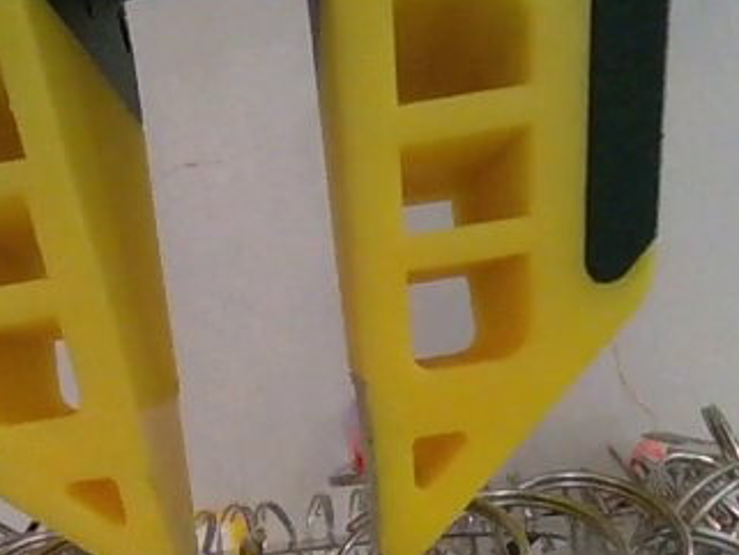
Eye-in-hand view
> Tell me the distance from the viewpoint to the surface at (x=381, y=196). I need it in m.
0.078m.
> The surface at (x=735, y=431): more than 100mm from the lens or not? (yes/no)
Yes.
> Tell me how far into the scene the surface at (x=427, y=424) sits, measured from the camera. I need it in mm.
84mm.
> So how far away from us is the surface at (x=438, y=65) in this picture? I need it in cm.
9.1cm.
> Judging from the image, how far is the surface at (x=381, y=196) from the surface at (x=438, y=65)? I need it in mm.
19mm.
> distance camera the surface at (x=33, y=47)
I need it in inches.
2.8in.
